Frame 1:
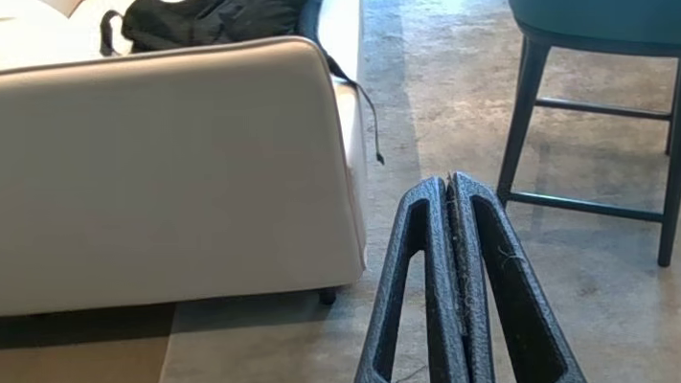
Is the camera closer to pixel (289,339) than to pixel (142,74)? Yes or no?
No
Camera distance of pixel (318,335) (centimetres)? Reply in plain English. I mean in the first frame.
The photo places pixel (318,335) at a depth of 126.7 cm.
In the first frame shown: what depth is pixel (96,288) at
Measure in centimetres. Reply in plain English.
Looking through the camera, pixel (96,288) is about 118.3 cm away.
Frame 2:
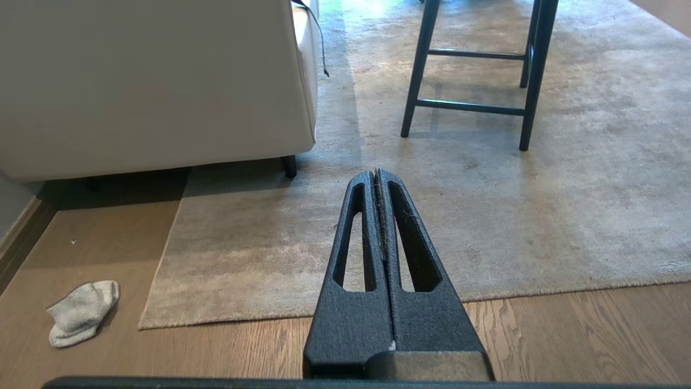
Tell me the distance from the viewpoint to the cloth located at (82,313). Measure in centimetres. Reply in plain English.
Seen from the camera, the cloth located at (82,313) lies at a depth of 78.5 cm.
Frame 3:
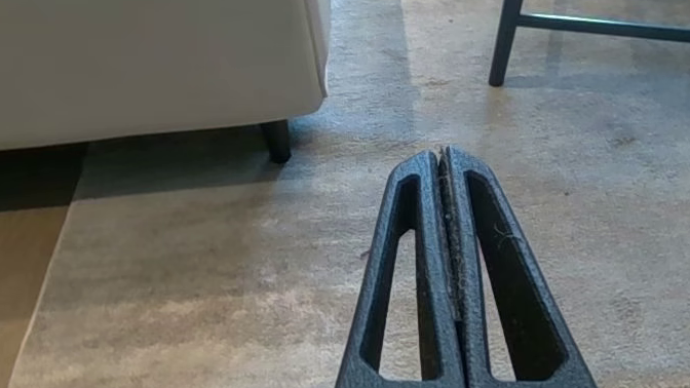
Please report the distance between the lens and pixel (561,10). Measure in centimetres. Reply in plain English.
The distance from the camera to pixel (561,10) is 127.3 cm.
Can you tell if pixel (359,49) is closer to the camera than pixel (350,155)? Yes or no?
No
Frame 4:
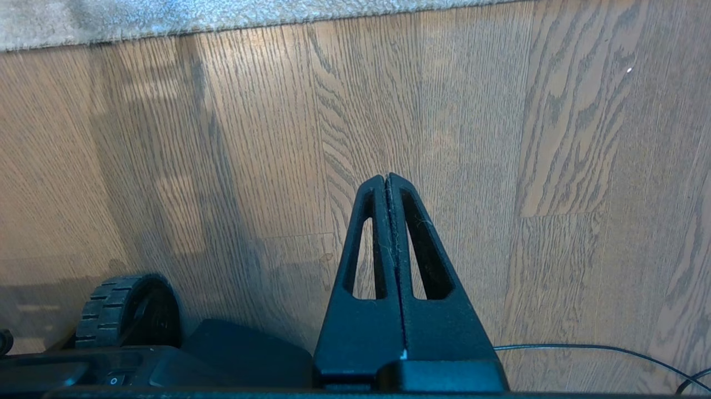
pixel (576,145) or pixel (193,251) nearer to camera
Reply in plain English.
Depth-wise, of pixel (576,145) and pixel (193,251), the nearer is pixel (576,145).
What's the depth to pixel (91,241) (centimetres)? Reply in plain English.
The camera sees pixel (91,241) at a depth of 51.1 cm.
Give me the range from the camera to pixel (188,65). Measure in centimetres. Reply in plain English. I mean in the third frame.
The distance from the camera to pixel (188,65) is 86.9 cm.
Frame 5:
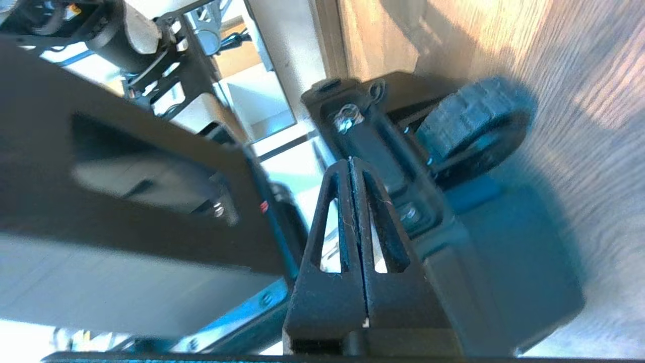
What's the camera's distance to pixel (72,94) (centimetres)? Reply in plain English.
In camera coordinates, pixel (72,94) has a depth of 21.5 cm.
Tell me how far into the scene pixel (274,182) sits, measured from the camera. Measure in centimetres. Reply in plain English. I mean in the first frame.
The distance from the camera to pixel (274,182) comes out to 98.2 cm.
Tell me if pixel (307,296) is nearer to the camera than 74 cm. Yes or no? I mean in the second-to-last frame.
Yes
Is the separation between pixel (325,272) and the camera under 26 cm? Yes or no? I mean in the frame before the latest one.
No
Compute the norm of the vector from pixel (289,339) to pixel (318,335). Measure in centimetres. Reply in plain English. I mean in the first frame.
Pixel (318,335) lies at a distance from pixel (289,339) of about 5.9 cm.
